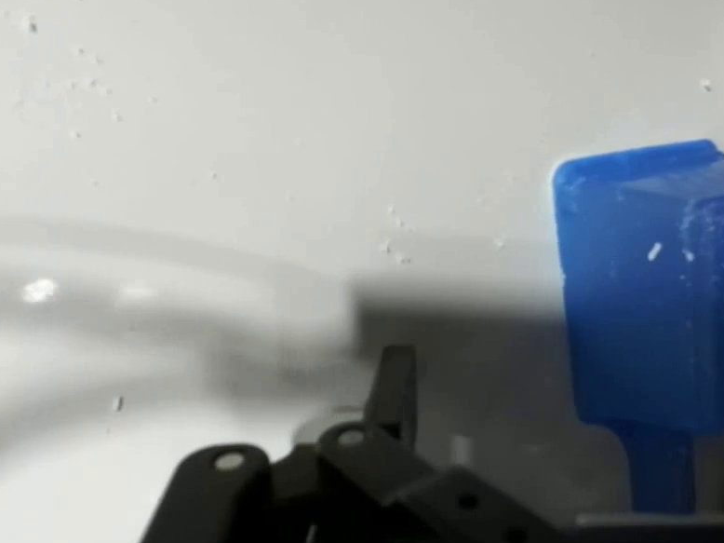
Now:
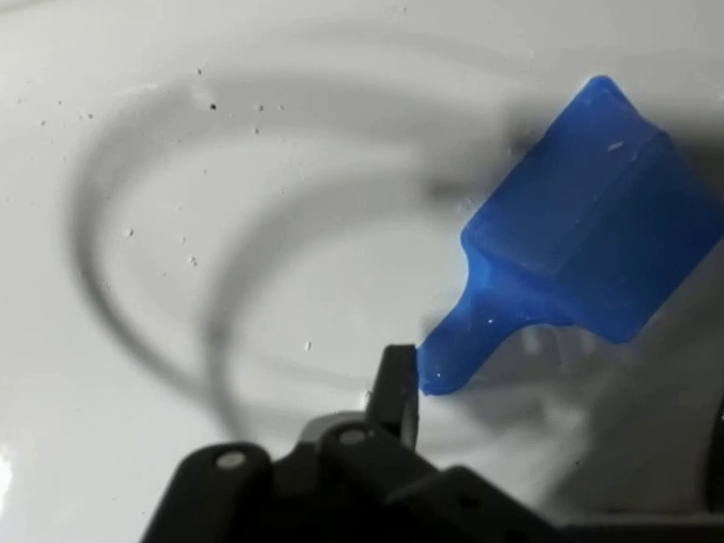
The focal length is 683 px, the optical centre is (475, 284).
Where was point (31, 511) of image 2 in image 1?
out of view
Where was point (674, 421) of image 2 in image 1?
hidden
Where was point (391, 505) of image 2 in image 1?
on the gripper
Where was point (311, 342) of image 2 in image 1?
[125, 404]
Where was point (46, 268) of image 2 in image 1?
out of view
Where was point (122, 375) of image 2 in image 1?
out of view
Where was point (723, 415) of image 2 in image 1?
out of view
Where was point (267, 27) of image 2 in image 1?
out of view
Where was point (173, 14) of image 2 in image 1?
out of view
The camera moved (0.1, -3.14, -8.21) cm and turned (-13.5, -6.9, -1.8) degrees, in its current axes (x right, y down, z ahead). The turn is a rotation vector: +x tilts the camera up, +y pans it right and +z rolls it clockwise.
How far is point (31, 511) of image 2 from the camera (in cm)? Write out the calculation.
In image 1: out of view, so can't triangulate
Depth by eye ~ 21.9 cm
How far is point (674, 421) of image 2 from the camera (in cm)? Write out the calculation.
In image 1: hidden, so can't triangulate
Depth by eye ~ 31.5 cm
